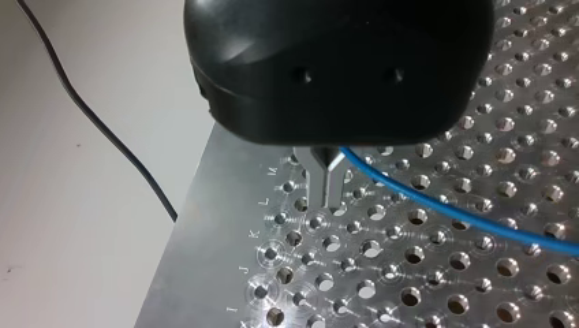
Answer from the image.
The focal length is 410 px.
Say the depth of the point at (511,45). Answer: I'd estimate 24.9 centimeters.
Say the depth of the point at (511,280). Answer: I'd estimate 18.5 centimeters.
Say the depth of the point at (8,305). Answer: I'd estimate 59.7 centimeters.
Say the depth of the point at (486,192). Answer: I'd estimate 20.7 centimeters.
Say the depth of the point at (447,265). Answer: I'd estimate 19.4 centimeters.
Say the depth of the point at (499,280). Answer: I'd estimate 18.6 centimeters.
